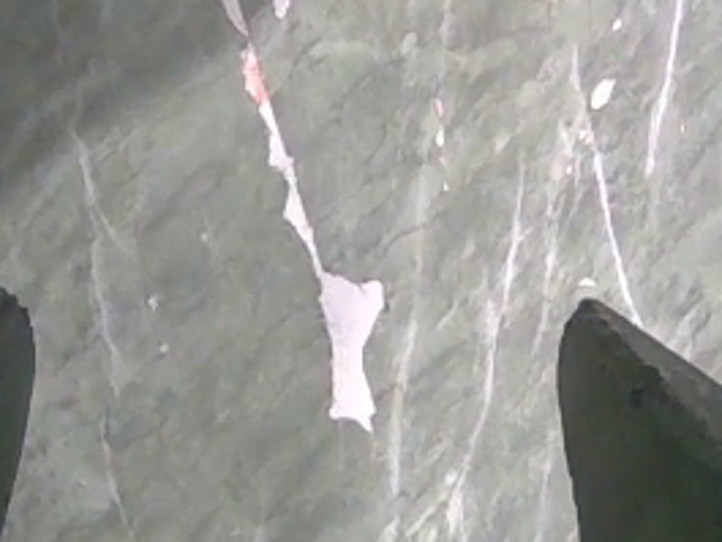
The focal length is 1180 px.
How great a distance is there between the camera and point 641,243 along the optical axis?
0.29 metres

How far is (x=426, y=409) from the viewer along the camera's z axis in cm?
25.3

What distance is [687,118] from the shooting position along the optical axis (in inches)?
11.34

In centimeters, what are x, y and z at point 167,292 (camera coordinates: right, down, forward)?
(-3.2, 0.3, 19.3)

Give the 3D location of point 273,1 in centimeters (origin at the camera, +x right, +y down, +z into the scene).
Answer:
(-1.4, -4.4, 18.8)

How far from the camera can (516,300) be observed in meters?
0.26

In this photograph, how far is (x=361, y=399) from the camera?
0.24 metres

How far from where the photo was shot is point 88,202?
0.18 m

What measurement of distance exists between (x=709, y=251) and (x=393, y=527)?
12.2 cm

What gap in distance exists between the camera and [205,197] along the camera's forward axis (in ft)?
0.63

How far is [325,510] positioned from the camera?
9.48 inches

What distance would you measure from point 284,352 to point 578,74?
0.09 meters

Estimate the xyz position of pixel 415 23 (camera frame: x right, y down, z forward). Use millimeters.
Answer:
(10, -45, 212)

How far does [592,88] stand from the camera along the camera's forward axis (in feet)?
0.84

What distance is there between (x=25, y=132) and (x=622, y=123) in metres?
0.15
